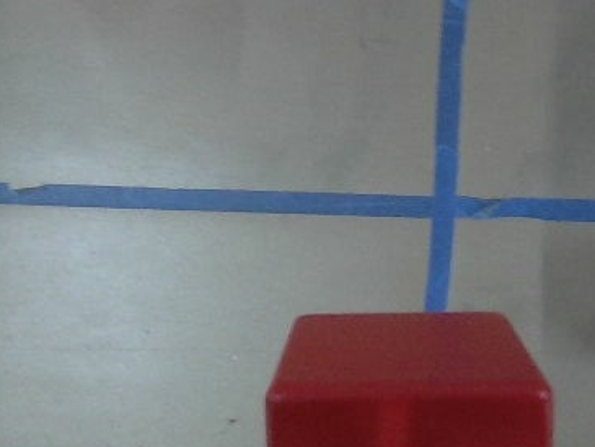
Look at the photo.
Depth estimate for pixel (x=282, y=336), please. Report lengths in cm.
Around 34.7 cm.
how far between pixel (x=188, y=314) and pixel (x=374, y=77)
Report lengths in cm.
They're about 13.6 cm apart.
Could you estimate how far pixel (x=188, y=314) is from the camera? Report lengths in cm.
Around 34.9 cm.
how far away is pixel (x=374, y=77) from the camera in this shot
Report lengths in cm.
The depth is 30.8 cm.
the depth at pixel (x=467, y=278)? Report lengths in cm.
Depth: 32.8 cm.
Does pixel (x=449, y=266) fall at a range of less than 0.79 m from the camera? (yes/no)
yes
